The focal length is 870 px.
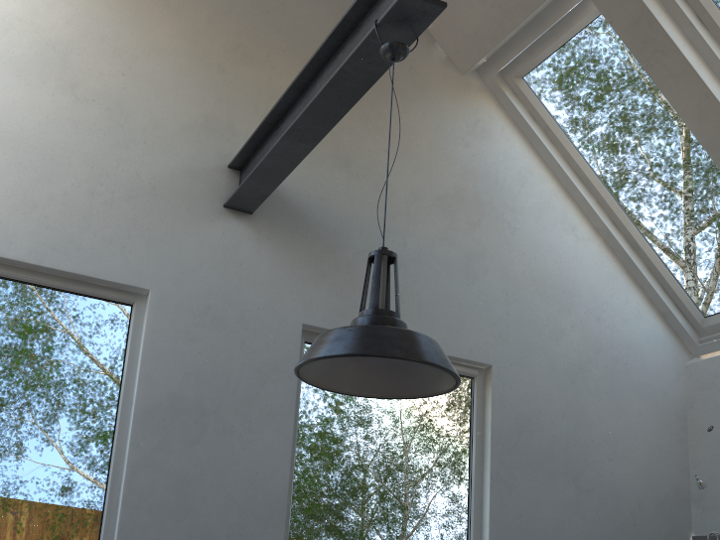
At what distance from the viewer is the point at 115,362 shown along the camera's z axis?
3467mm

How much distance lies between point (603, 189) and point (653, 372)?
0.97 metres

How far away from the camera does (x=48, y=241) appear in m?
3.40

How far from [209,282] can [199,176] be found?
19.2 inches

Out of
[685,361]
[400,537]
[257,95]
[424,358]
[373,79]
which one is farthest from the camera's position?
[685,361]

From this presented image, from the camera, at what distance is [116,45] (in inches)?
151

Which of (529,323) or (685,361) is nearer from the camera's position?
(529,323)

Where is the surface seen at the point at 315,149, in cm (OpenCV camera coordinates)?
(-21, -56, 414)

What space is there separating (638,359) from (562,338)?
464 mm

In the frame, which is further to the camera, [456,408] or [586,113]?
[586,113]

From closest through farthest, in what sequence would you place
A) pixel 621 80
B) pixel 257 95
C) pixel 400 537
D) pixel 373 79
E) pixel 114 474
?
1. pixel 373 79
2. pixel 114 474
3. pixel 400 537
4. pixel 257 95
5. pixel 621 80

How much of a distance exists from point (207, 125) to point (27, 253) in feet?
3.38

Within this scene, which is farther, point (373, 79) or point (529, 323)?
point (529, 323)

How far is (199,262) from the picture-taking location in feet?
12.1

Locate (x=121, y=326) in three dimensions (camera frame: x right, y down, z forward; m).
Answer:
(-0.99, 0.23, 3.53)

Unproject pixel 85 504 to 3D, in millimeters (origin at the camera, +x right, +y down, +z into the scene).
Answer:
(-1073, 915, 3228)

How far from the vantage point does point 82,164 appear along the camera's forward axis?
3579 millimetres

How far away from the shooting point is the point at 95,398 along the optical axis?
338 cm

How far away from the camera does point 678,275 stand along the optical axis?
4734 mm

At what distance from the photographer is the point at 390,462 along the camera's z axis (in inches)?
153

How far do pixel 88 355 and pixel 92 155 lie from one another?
856mm

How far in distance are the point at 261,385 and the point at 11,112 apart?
1534 millimetres

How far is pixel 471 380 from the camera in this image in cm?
423
